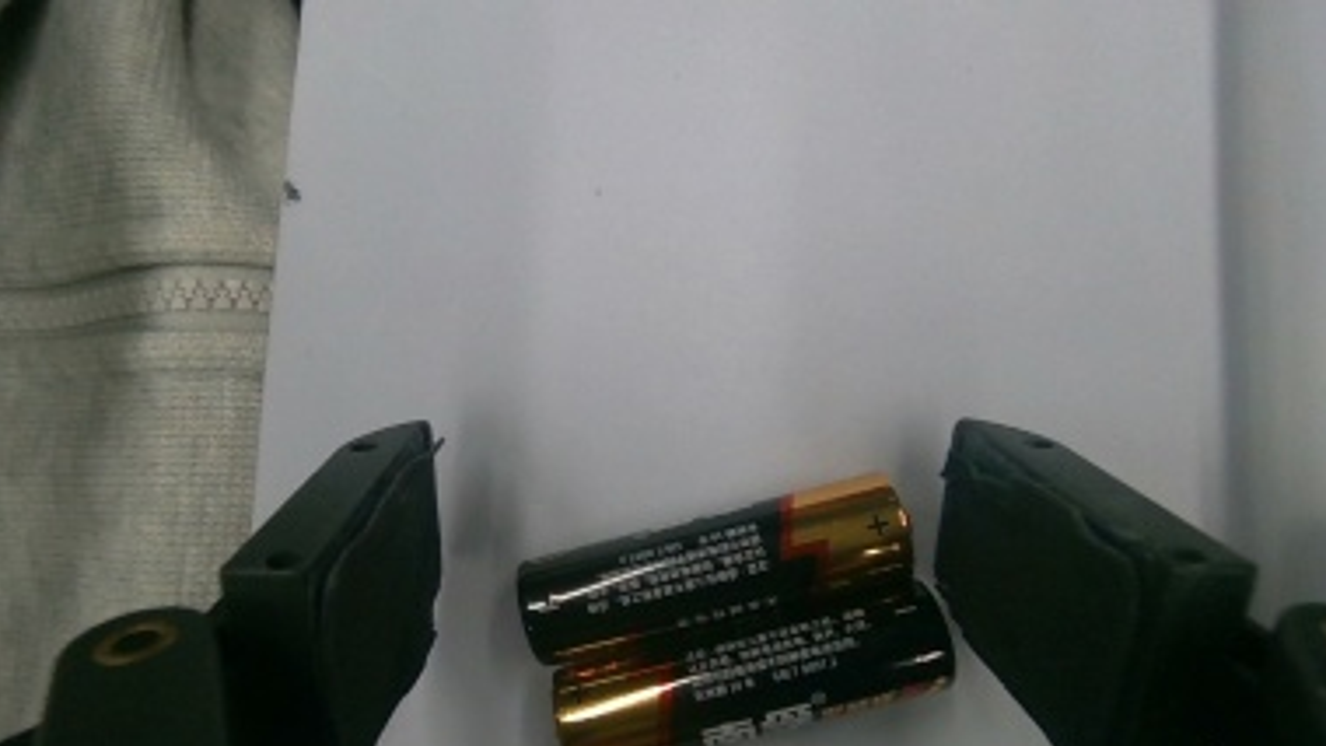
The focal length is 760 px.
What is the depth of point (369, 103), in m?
0.116
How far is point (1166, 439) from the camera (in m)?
0.102
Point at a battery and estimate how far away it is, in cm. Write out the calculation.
Position in the image: (816, 541)
Edges: (524, 614), (909, 525)
Apparent size = √((909 − 524)² + (614 − 525)²) = 395 px
Real size ≈ 4.8 cm
Distance from the camera = focal length × real size / apparent size = 760 × 4.8 / 395 = 9.2 cm
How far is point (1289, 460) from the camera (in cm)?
10.1
